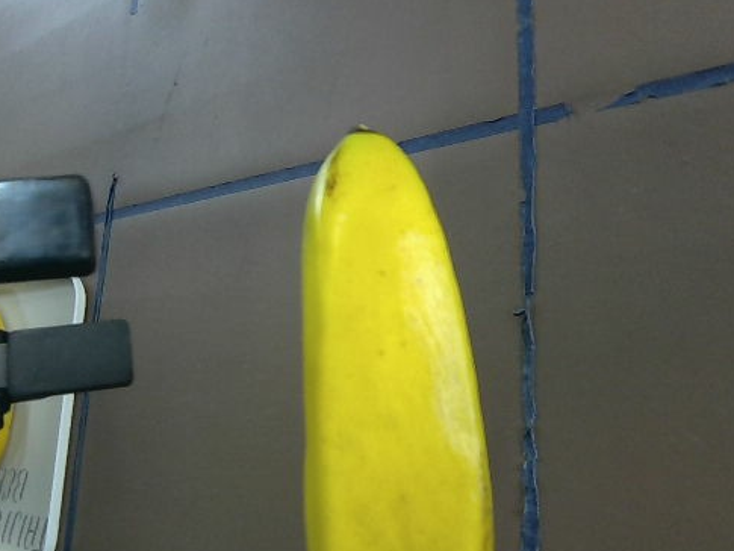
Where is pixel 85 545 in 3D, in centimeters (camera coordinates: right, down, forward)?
(-22.8, 21.9, 55.8)

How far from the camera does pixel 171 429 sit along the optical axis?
52.5 centimetres

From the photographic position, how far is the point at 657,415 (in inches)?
13.17

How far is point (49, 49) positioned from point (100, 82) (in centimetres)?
13.4

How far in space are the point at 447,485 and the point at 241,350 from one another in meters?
0.398

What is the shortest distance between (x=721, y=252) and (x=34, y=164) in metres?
0.663

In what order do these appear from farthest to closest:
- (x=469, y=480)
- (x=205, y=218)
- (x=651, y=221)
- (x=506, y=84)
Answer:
1. (x=205, y=218)
2. (x=506, y=84)
3. (x=651, y=221)
4. (x=469, y=480)

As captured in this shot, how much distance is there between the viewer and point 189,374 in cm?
52.6

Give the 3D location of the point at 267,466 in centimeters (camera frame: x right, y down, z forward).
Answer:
(-6.7, 12.8, 46.5)

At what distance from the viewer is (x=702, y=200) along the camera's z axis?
342 mm

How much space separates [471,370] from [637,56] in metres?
0.308

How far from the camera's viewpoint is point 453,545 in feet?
0.371

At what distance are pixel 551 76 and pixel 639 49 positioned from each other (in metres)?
0.047

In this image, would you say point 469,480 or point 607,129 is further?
point 607,129

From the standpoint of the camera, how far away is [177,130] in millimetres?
595

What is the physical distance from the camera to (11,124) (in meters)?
0.781

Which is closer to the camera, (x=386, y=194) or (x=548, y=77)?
(x=386, y=194)

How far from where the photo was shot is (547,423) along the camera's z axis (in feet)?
1.193

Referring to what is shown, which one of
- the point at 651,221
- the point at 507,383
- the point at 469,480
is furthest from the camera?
the point at 507,383

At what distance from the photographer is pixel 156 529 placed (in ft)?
1.687

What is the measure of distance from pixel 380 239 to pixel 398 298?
0.012 metres

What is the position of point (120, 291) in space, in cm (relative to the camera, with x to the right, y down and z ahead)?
(-21.4, 1.4, 59.7)

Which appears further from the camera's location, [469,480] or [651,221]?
[651,221]
